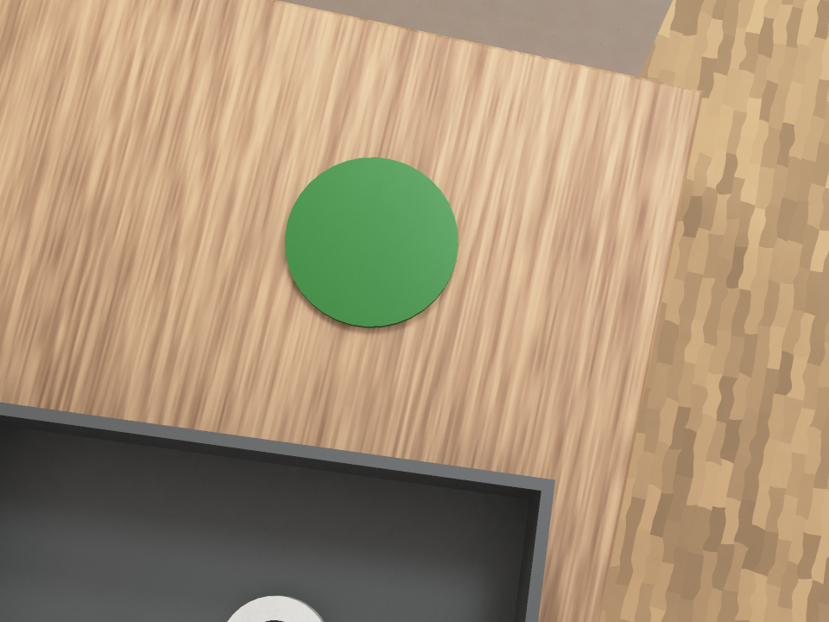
Tell me the distance from the viewpoint to the surface at (149,555). A rough figure will do.
=> 76 centimeters
Find the distance between the coaster at (371,242) and the camera. A rough figure will do.
=> 79 centimeters
How far off is the surface at (346,225) from whoever took this picture? A rough figure will do.
=> 79 centimeters
How much is the distance from the surface at (507,40) to the coaster at (371,242)? A rough figure will do.
=> 66 centimeters
